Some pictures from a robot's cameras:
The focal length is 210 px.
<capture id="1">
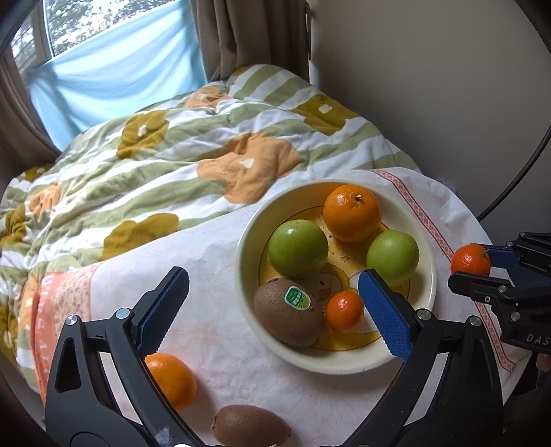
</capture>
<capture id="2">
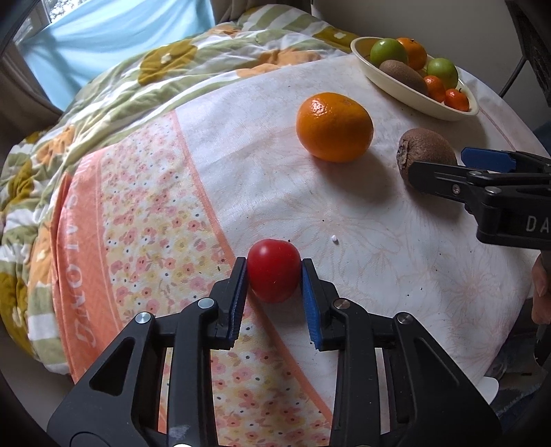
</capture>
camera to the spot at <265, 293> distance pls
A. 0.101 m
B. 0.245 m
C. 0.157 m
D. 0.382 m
A. 0.101 m
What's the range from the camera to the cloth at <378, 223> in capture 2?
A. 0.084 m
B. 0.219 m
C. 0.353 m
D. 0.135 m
D. 0.135 m
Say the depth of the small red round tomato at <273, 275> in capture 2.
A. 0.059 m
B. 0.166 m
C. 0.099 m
C. 0.099 m
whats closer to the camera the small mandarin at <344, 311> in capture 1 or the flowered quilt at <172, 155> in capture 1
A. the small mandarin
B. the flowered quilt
A. the small mandarin
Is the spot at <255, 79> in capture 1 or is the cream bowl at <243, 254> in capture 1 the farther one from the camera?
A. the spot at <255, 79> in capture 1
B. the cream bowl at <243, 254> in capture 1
A. the spot at <255, 79> in capture 1
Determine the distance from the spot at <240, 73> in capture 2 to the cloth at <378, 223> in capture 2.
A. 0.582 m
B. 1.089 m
A. 0.582 m
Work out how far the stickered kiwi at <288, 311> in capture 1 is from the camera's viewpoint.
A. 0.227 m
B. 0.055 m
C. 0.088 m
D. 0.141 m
D. 0.141 m
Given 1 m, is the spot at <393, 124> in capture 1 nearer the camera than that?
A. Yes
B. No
A. Yes
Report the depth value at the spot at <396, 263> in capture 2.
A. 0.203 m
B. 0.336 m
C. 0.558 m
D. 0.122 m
D. 0.122 m
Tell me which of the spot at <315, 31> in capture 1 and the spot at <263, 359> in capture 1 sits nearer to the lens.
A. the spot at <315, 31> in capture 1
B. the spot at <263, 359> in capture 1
B. the spot at <263, 359> in capture 1
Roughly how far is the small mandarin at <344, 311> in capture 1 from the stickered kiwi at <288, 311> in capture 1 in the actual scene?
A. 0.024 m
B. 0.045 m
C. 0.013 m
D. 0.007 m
B. 0.045 m
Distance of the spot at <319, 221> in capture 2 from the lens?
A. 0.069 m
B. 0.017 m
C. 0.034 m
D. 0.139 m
D. 0.139 m
